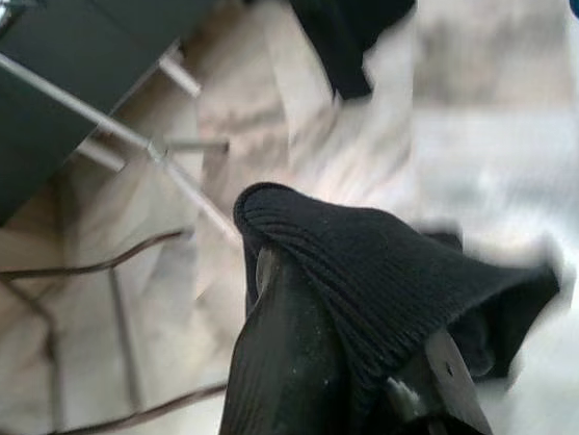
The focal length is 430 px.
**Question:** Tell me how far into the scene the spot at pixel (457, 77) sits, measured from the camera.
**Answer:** Approx. 92.0 centimeters

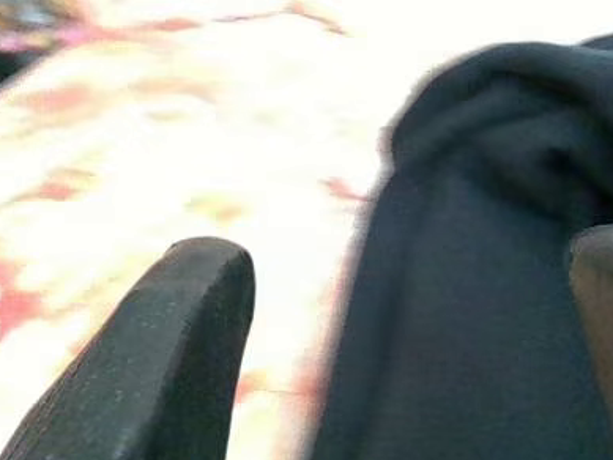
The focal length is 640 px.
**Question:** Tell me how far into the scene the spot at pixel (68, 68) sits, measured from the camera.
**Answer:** Approx. 50.9 centimeters

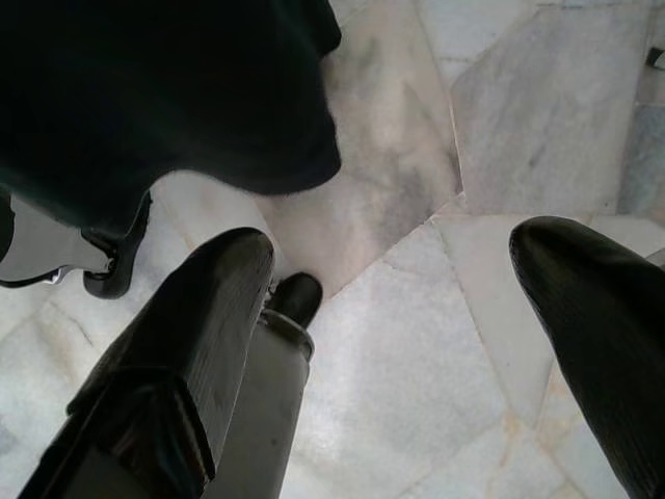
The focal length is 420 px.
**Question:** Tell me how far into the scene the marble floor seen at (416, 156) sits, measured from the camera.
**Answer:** Approx. 63.4 centimeters

